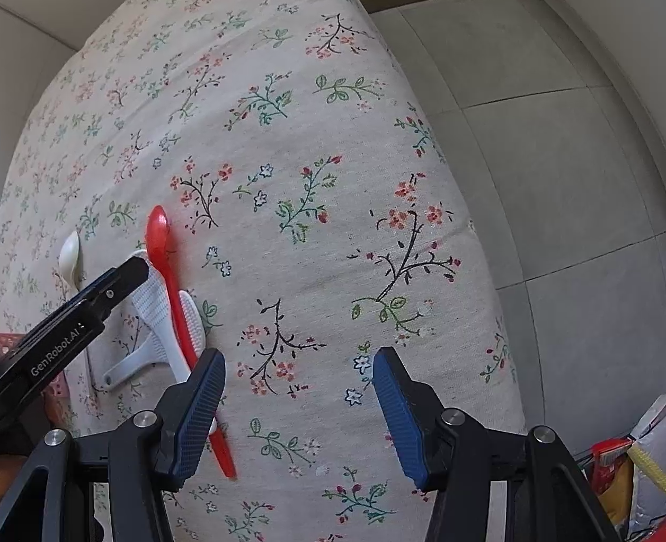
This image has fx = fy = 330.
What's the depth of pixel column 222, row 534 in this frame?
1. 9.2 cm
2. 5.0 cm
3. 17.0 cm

3.

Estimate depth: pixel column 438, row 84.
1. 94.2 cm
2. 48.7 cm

2.

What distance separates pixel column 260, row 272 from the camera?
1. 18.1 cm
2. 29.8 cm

1.

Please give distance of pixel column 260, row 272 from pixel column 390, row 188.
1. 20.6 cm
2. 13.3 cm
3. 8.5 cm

3.

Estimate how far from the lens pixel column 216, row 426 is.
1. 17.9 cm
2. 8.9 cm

1.

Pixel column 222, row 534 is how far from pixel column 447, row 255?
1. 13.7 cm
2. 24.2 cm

2.

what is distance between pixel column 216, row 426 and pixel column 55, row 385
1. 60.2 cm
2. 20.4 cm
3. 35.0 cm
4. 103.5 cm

2.

